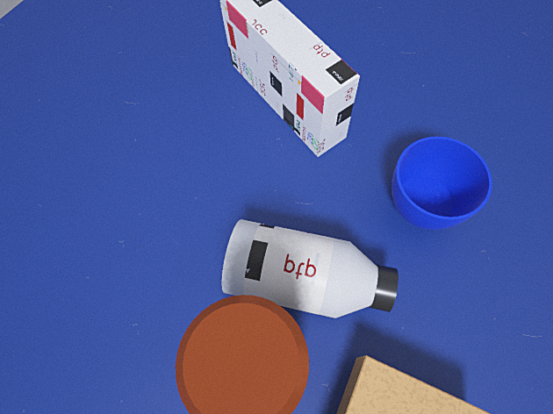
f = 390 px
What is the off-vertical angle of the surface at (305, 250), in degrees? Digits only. 74
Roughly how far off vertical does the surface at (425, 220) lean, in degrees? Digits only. 5
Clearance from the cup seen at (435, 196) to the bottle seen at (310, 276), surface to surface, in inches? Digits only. 1.6
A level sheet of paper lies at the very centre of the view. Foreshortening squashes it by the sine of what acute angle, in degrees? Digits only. 67
